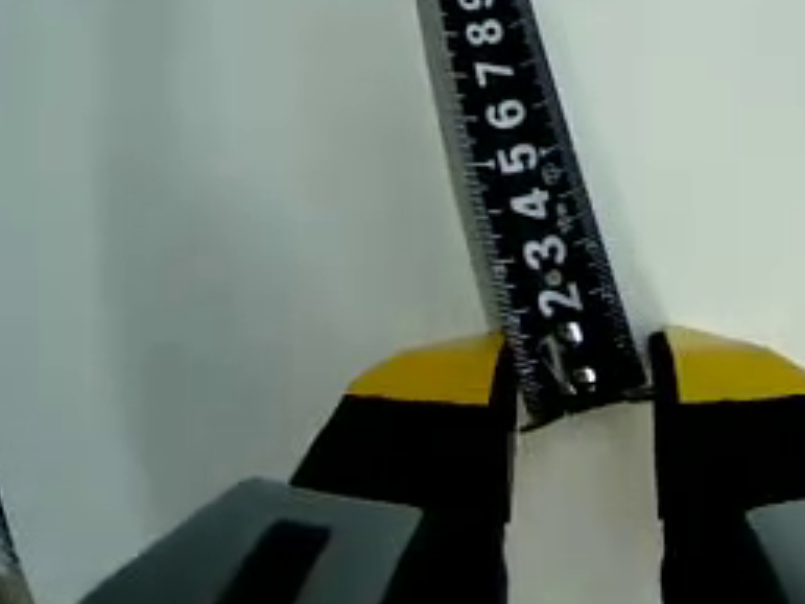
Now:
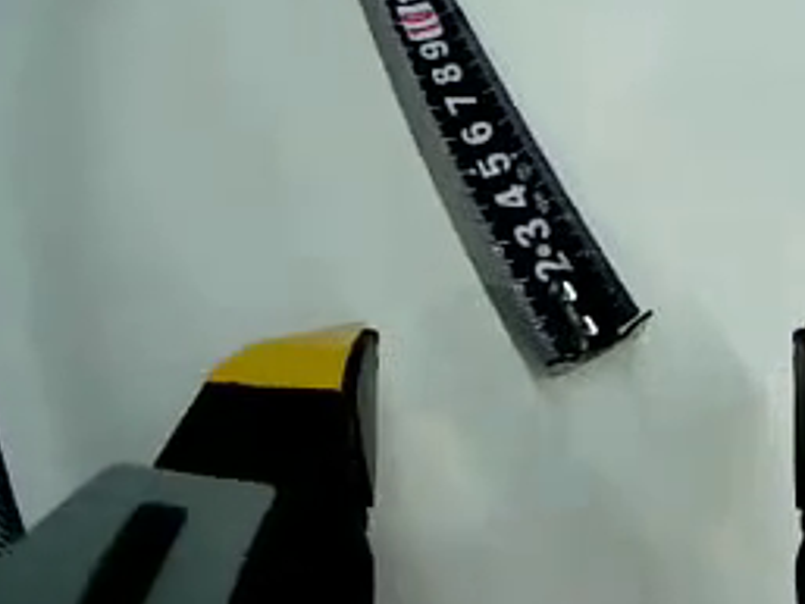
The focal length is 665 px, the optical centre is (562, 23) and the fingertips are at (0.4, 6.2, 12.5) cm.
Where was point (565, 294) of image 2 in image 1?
[567, 336]
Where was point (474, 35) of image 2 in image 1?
out of view
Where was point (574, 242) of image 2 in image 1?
[591, 276]
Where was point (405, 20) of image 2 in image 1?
out of view
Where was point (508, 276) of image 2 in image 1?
[506, 302]
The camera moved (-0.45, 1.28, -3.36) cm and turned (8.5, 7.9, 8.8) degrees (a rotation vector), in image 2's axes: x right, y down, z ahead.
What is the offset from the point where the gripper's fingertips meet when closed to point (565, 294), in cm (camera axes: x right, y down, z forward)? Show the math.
Same point in image 1: (567, 336)
Lens distortion: large, but it mostly cancels out here
With the camera's turn undone = (567, 336) rotated by (-8.5, -7.9, -8.8) degrees = (532, 470)
Shift in y = 470 - 294 = 176 px
Pixels from centre = 470 - 23 = 447 px
Depth = (focal length × move down - pixels from centre × move ahead) / shift = (665 × 1.28 - 447 × (-3.36)) / 176 = (851.2 - (-1501.92)) / 176 = 2353.12 / 176 = 13.4 cm
Right of the camera ≈ 0.0 cm
Down from the camera ≈ 5.8 cm
Offset = (right, down, depth) - fingertips = (0.0, 5.8, 13.4) - (0.4, 6.2, 12.5) = (-0.4, -0.4, 0.9) cm
Between the fingers? maybe
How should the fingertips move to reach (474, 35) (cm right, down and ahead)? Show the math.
Same point in image 1: out of view, so can't triangulate
Estimated depth ≈ 18.7 cm
Right of the camera = (x - centre x) × depth / focal length = (474 - 562) × 18.7 / 665 = -2.5 cm
Down from the camera = (y - centre y) × depth / focal length = (35 - 23) × 18.7 / 665 = 0.3 cm
Offset = (right, down, depth) - fingertips = (-2.5, 0.3, 18.7) - (0.4, 6.2, 12.5) = (-2.9, -5.9, 6.2) cm
Between the fingers? no
